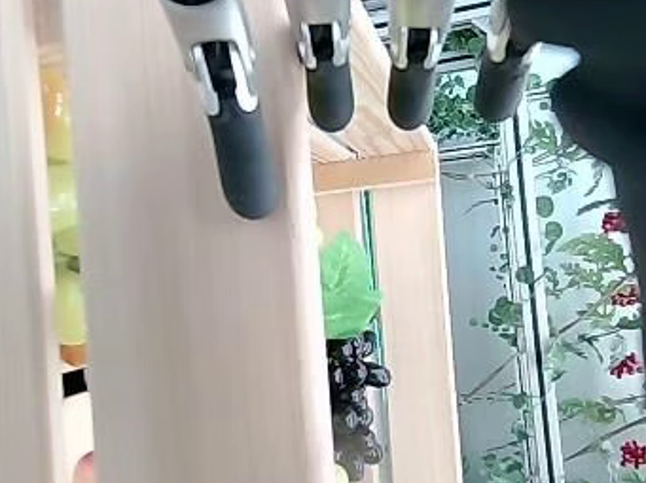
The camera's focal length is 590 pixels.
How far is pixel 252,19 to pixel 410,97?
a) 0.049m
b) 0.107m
a

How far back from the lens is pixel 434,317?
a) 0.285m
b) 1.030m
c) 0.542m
c

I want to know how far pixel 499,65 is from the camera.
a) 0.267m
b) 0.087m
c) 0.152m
c

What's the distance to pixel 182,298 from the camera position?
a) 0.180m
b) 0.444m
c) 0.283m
a

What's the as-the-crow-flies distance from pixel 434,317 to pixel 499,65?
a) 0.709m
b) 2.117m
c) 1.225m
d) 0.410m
d

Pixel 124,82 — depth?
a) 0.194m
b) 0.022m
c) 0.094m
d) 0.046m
a

